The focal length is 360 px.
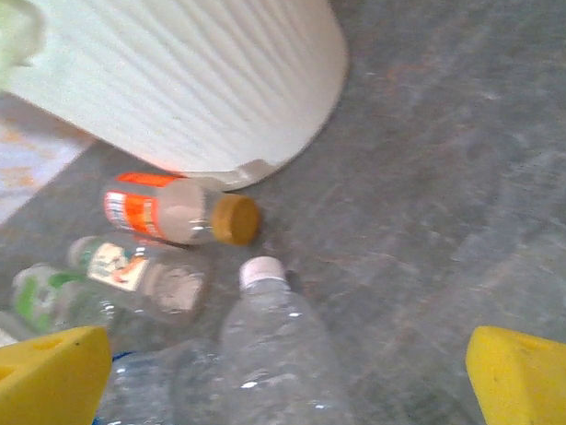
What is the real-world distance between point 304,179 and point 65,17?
0.620 feet

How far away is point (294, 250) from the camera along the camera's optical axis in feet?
0.913

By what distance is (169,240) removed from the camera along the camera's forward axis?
1.025 feet

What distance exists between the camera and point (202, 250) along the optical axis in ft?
1.090

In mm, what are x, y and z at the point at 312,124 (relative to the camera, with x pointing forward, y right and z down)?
(296, 24, -72)

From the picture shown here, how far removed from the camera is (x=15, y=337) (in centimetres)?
35.0

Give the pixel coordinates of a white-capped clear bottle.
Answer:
[275,348]

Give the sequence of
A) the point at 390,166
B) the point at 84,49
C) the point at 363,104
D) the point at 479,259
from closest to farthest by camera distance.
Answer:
the point at 84,49 → the point at 479,259 → the point at 390,166 → the point at 363,104

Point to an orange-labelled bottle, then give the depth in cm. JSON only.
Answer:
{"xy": [168, 211], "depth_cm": 30.1}

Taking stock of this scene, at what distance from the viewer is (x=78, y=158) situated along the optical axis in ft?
1.866

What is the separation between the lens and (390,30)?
0.311 metres

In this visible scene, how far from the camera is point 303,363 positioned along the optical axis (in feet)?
0.634

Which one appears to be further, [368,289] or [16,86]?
[368,289]

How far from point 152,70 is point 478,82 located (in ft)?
0.709

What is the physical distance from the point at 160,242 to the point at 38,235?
13.43 inches

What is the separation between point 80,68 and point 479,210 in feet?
0.798

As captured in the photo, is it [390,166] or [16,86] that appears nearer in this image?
[16,86]

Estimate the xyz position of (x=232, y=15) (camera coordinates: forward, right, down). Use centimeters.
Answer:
(20.5, -2.9, -11.3)

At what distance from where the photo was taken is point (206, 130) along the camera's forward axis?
0.253m
